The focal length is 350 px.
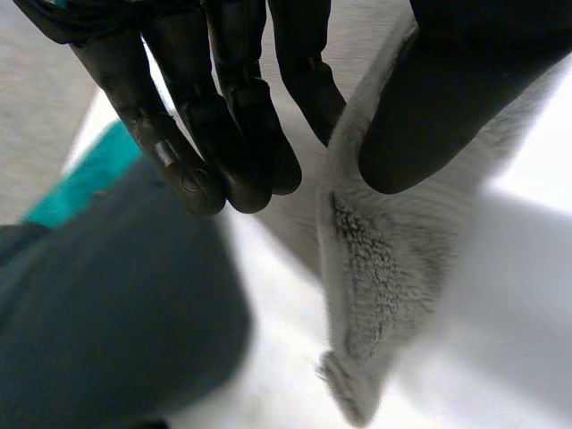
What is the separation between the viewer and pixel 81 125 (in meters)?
0.61

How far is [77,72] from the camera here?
1.922ft

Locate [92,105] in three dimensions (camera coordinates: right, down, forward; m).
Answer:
(-0.343, -0.197, 0.615)

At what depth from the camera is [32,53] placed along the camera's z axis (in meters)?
0.54

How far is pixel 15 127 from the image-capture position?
0.55 metres

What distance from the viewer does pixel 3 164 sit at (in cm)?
55.4

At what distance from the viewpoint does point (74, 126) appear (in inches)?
23.85

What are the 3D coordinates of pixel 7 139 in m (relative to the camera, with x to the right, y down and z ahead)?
(-0.441, -0.123, 0.549)

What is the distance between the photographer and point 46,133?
0.58 m

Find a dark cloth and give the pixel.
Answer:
(108, 313)

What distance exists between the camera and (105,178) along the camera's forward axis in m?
0.29
